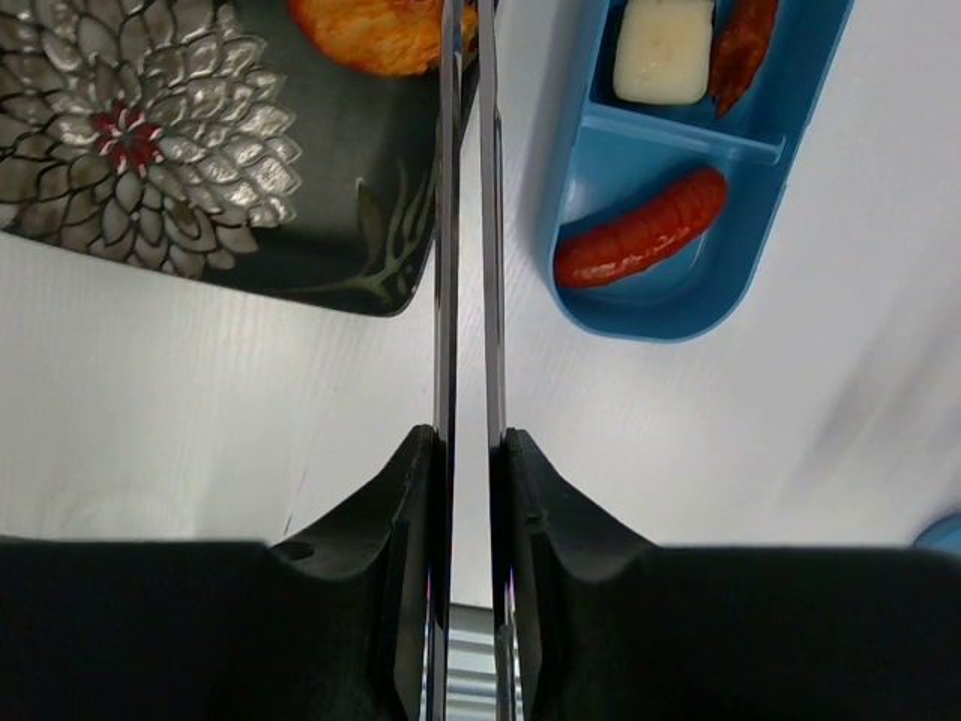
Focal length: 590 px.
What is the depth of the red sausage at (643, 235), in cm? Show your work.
Real size ≈ 2.6 cm
Edge pixels: (631, 212), (657, 261)
Apparent size = √((657 - 631)² + (261 - 212)²) = 55 px
Depth = focal length × real size / apparent size = 590 × 2.6 / 55 = 27.9 cm
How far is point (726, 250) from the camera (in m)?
0.294
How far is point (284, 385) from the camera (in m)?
0.318
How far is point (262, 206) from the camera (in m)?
0.266
